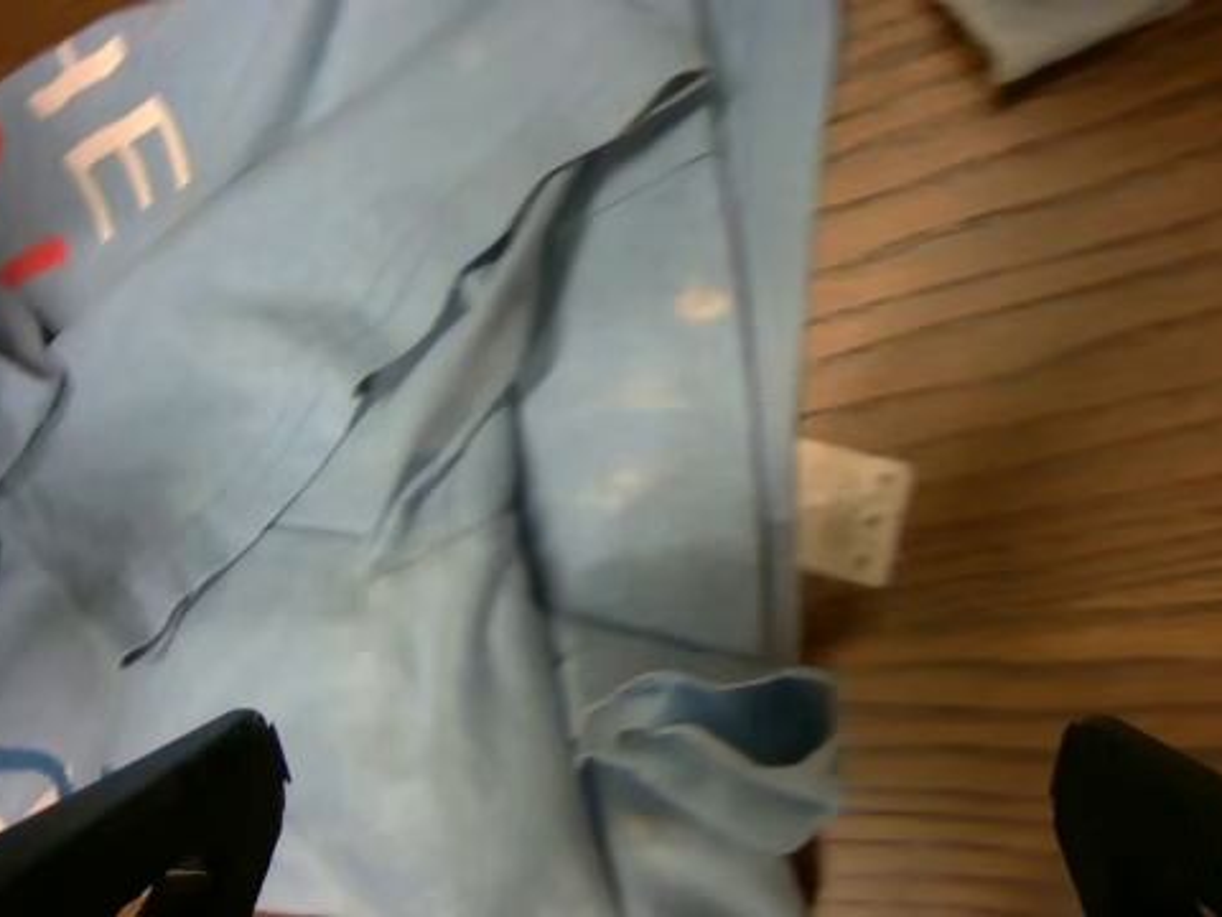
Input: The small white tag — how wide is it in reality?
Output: 2.1 centimetres
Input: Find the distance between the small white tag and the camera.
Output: 16.9 centimetres
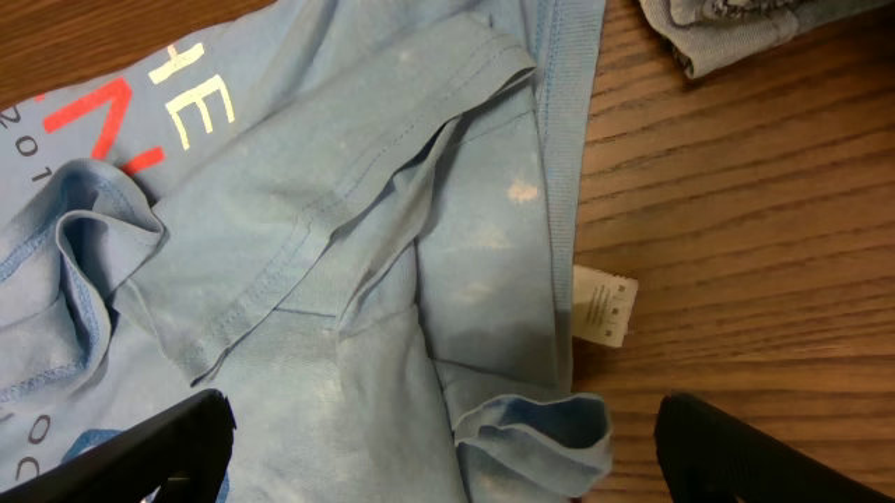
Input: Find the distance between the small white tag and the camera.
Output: 16.9 centimetres
